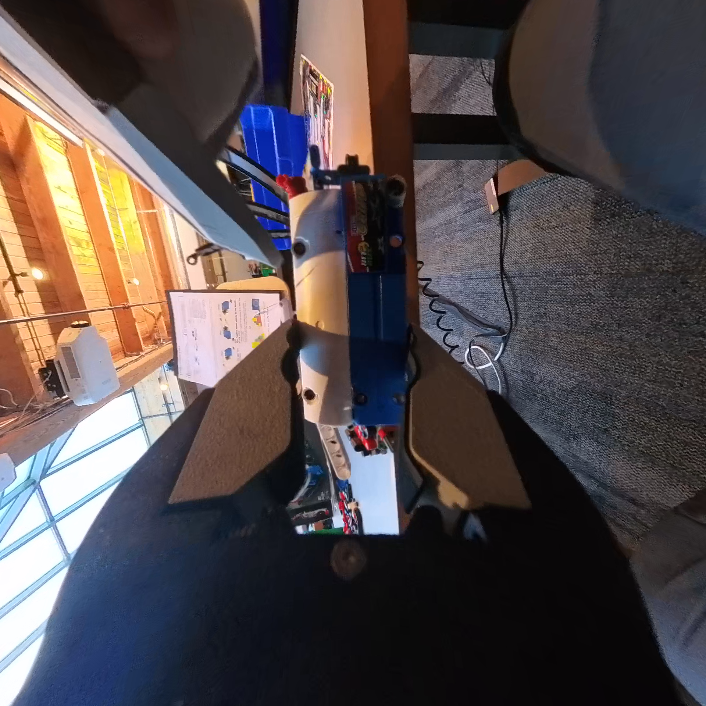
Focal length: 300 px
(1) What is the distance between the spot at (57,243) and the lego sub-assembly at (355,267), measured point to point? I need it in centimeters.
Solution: 540.7
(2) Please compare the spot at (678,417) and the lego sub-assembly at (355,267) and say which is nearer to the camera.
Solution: lego sub-assembly at (355,267)
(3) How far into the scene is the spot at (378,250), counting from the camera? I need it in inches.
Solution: 4.5
